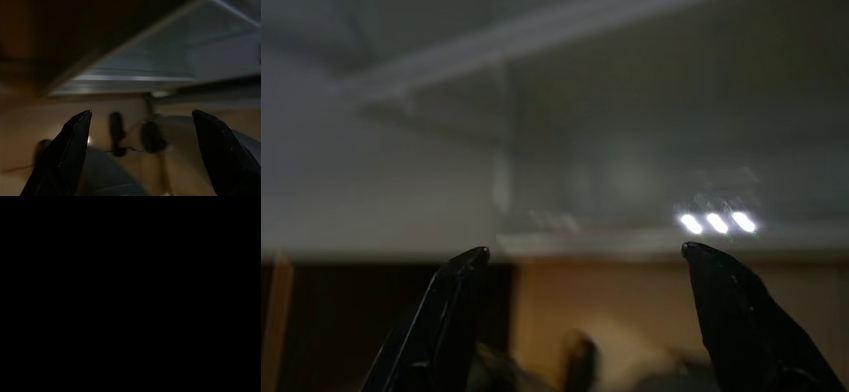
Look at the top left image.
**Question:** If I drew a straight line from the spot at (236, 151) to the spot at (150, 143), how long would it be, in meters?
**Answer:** 0.365 m

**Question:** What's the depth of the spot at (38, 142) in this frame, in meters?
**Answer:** Depth: 0.586 m.

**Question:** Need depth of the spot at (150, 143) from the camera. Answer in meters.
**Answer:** Around 0.423 m.

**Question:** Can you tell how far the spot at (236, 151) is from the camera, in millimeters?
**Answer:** It's roughly 70 mm from the lens.

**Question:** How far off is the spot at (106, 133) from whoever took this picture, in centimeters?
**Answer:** About 72.3 cm from the camera.

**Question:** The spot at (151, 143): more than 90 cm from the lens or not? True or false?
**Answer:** false

